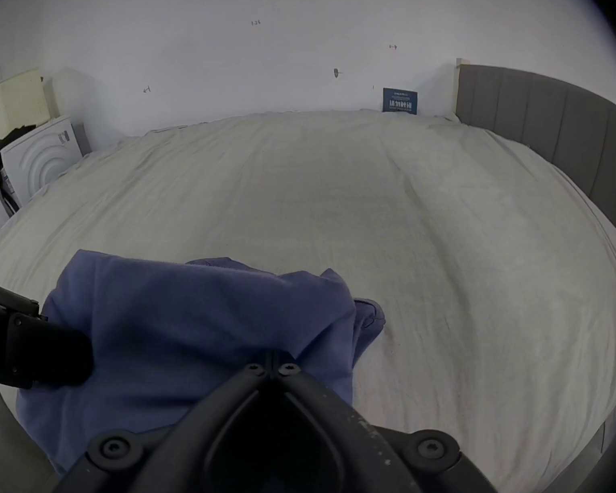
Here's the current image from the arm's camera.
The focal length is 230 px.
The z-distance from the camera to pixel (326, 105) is 95 centimeters.
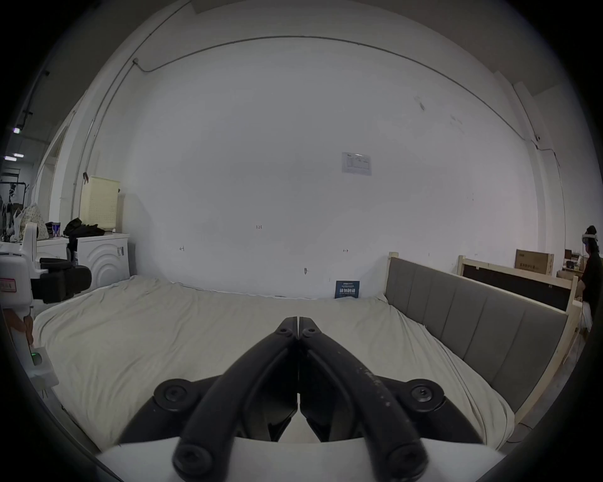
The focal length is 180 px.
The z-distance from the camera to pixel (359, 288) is 124 centimeters.
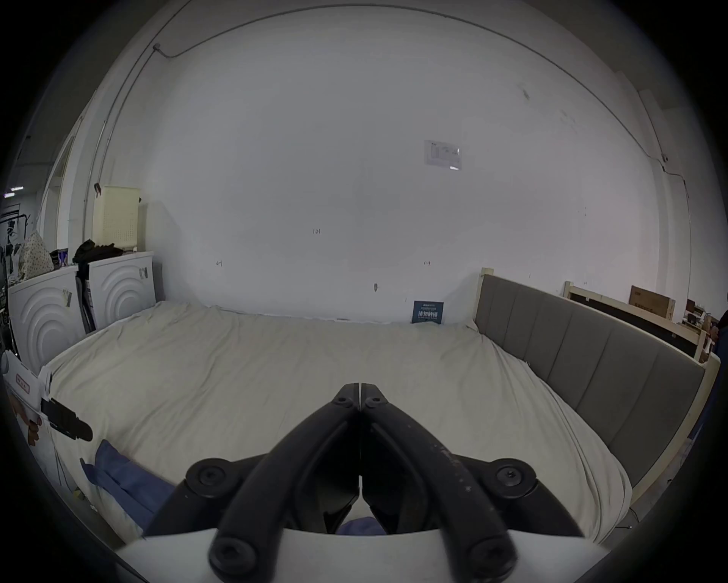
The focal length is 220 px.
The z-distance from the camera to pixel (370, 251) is 113 centimeters.
